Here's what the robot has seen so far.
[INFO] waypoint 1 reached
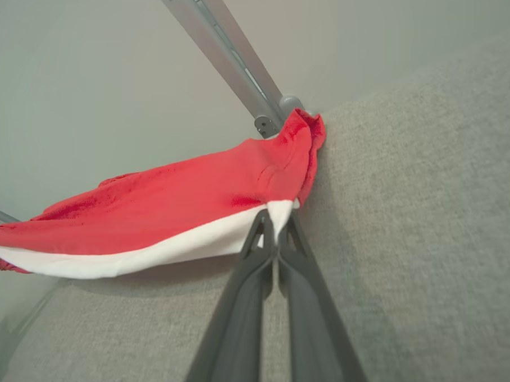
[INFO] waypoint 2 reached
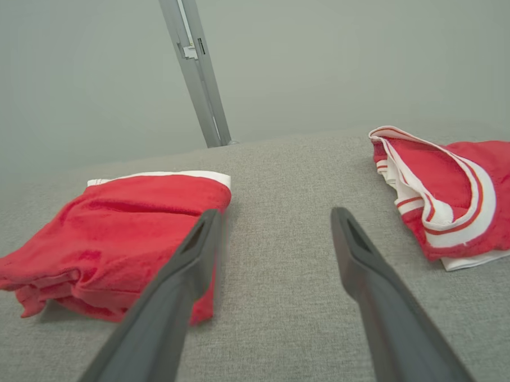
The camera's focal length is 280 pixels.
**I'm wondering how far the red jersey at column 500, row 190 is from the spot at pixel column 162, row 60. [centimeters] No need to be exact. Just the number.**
70

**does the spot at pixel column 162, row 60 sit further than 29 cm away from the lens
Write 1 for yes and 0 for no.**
1

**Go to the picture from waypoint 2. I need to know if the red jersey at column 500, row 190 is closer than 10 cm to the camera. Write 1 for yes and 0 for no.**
0

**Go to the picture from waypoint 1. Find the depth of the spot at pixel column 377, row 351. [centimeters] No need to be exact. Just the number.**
10

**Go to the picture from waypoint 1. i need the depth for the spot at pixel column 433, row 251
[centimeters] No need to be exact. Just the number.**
12

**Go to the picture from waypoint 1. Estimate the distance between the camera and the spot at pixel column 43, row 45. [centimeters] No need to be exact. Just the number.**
46

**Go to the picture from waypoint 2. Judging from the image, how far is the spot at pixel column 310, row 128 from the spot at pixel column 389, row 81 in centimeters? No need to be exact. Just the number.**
22

